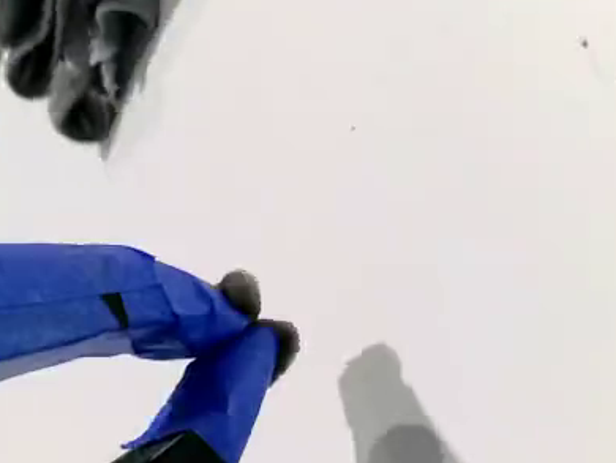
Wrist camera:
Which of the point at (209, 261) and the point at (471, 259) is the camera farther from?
the point at (209, 261)
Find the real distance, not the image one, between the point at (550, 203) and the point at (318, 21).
9.4 cm
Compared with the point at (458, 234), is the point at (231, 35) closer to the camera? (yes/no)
no
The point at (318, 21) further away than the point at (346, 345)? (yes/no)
yes
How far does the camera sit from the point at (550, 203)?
11.6 cm
